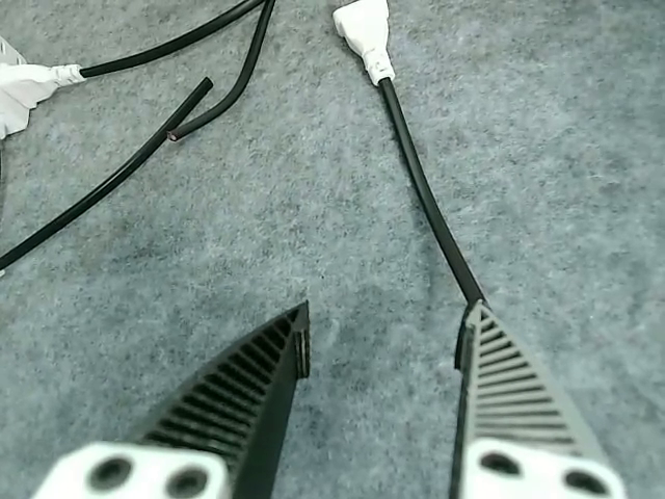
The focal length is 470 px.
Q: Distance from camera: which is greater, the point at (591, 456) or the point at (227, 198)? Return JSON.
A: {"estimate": "point at (227, 198)"}
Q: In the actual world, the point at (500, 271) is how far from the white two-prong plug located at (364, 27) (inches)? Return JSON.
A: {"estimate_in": 4.7}
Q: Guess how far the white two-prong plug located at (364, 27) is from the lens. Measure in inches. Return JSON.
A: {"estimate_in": 7.9}
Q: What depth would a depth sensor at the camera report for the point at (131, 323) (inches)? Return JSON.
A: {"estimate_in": 7.6}
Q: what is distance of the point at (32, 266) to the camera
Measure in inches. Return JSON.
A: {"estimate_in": 8.5}
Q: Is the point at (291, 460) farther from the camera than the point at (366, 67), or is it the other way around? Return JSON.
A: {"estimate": "point at (366, 67)"}
